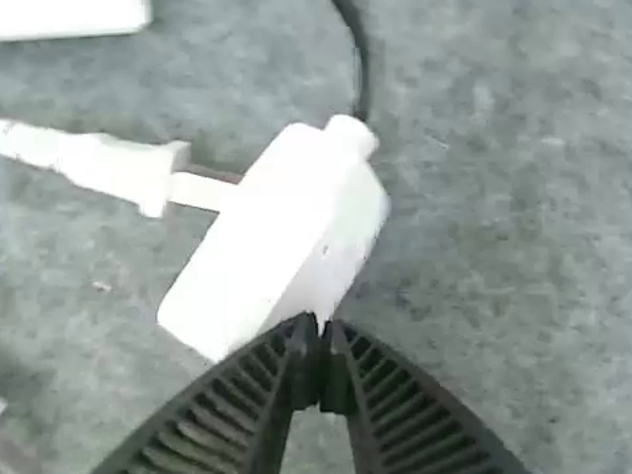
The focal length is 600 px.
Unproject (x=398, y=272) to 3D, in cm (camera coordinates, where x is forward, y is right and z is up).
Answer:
(14.4, 2.0, -0.9)

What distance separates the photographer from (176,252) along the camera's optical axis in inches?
5.71

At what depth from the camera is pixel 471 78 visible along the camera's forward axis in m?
0.150

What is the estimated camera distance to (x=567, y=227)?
14.6 centimetres

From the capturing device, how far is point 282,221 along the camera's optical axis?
0.120m

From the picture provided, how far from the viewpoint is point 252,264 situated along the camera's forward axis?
0.396 ft

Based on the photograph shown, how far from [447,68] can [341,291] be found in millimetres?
63

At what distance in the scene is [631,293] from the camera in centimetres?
14.4

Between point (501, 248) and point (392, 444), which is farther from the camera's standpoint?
point (501, 248)

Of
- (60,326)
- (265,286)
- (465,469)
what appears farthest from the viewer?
(60,326)

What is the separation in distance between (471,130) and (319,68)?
0.135 ft

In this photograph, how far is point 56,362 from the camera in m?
0.142

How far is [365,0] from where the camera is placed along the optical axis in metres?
0.152

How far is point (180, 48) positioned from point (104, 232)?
48 millimetres

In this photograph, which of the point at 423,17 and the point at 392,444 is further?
the point at 423,17

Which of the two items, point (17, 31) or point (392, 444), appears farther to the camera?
point (17, 31)

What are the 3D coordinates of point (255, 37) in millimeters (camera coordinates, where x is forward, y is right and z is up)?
(151, -15, 50)

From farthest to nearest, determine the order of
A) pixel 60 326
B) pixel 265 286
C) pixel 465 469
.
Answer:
pixel 60 326 → pixel 265 286 → pixel 465 469

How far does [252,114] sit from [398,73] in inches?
1.49

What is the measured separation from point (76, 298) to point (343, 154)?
0.072m

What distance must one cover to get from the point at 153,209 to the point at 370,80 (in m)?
0.061

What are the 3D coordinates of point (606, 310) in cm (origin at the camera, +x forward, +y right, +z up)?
(14.3, 7.2, -1.8)

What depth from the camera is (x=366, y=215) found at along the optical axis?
0.130 metres
